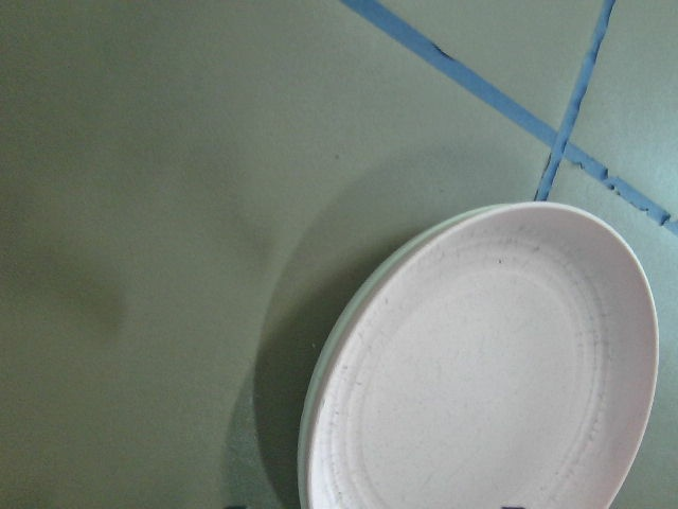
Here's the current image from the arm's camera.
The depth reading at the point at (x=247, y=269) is 221 millimetres.
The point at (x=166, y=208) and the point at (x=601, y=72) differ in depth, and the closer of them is the point at (x=166, y=208).
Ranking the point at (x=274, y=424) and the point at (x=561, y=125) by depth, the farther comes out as the point at (x=561, y=125).
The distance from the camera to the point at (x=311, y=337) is 237 millimetres.
